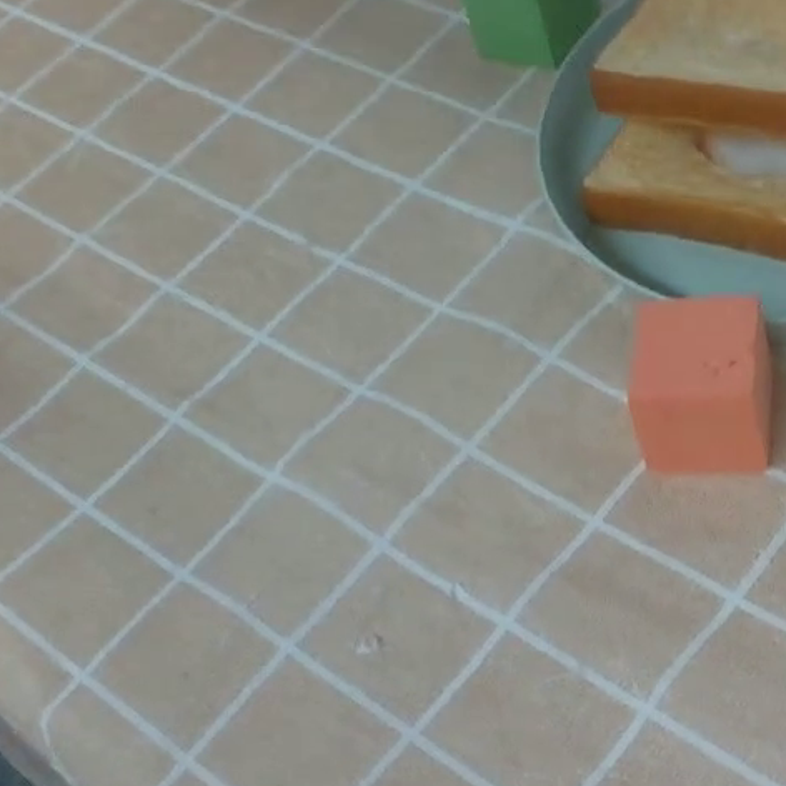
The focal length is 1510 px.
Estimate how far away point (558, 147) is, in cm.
51.1
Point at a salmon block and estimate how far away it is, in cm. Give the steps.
Location: (700, 358)
Opposite edges: (700, 298), (700, 472)
Apparent span = 472 - 298 = 174 px
Actual span ~ 4.8 cm
Distance = focal length * actual span / apparent span = 1510 * 4.8 / 174 = 41.7 cm
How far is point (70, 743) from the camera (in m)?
0.427
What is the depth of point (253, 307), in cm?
51.6
